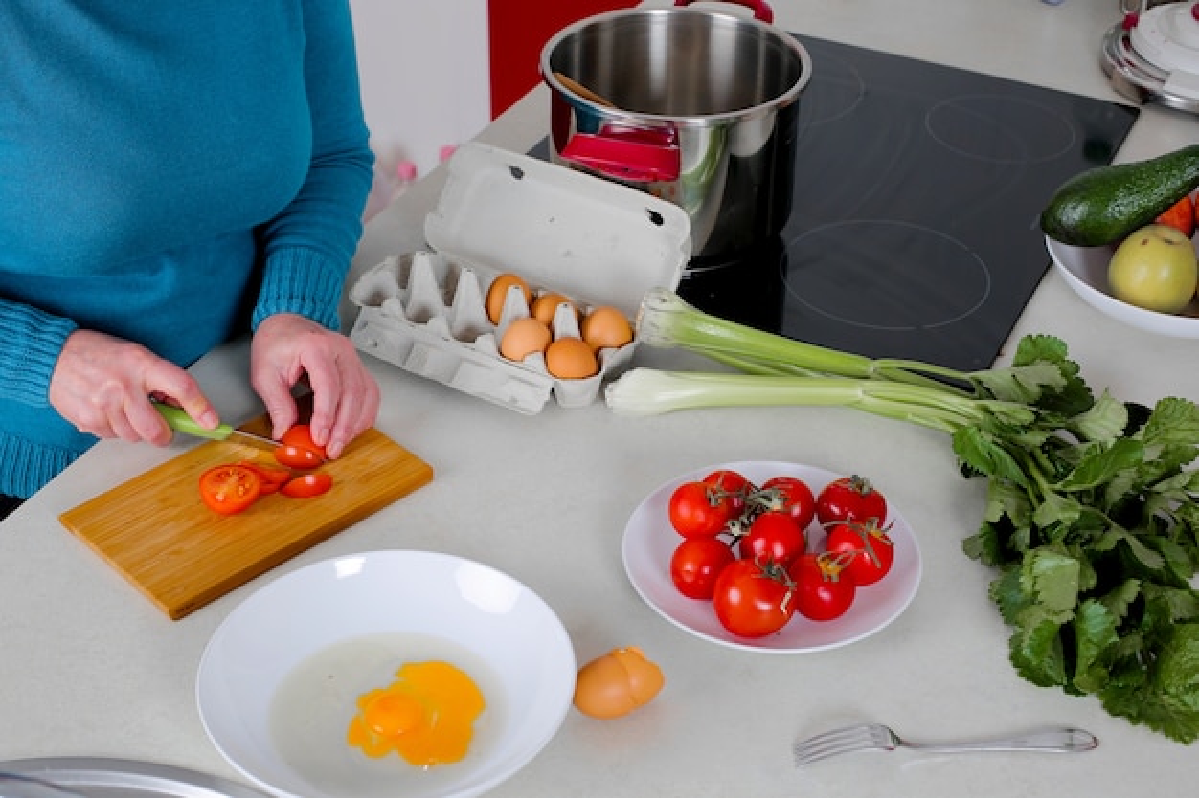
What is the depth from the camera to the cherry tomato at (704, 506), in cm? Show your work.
Edge pixels: (667, 509), (733, 509)
Physical size parallel to the image plane ≈ 5.2 cm
Size in pixels = 733 − 667 = 66 px
Focal length ≈ 1350 px
Depth = focal length × physical size / size in pixels = 1350 × 5.2 / 66 = 106.4 cm
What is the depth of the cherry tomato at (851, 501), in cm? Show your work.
Edge pixels: (816, 503), (886, 503)
Physical size parallel to the image plane ≈ 5.7 cm
Size in pixels = 886 − 816 = 70 px
Depth = focal length × physical size / size in pixels = 1350 × 5.7 / 70 = 109.9 cm
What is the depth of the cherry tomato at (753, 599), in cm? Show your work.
Edge pixels: (711, 600), (795, 600)
Physical size parallel to the image plane ≈ 6.2 cm
Size in pixels = 795 − 711 = 84 px
Depth = focal length × physical size / size in pixels = 1350 × 6.2 / 84 = 99.6 cm
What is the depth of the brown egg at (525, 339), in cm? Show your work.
Edge pixels: (500, 341), (551, 341)
Physical size parallel to the image plane ≈ 4.8 cm
Size in pixels = 551 − 500 = 51 px
Depth = focal length × physical size / size in pixels = 1350 × 4.8 / 51 = 127.1 cm
